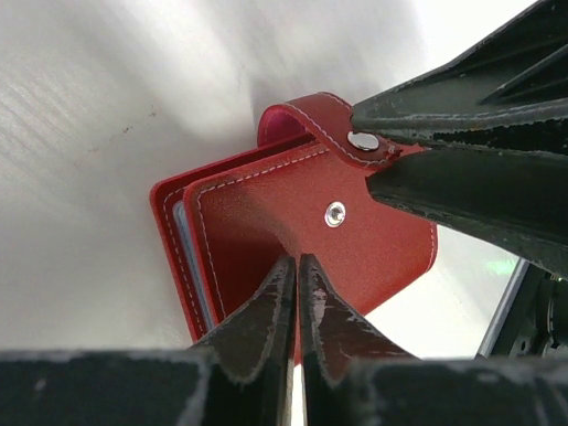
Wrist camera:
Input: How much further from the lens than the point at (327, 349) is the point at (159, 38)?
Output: 5.9 centimetres
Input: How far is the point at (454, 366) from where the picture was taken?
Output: 3.3 centimetres
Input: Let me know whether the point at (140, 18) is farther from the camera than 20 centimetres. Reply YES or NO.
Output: NO
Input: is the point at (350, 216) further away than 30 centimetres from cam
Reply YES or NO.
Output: NO
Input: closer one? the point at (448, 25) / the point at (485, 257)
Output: the point at (448, 25)
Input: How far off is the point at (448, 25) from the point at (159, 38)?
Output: 15.1 centimetres
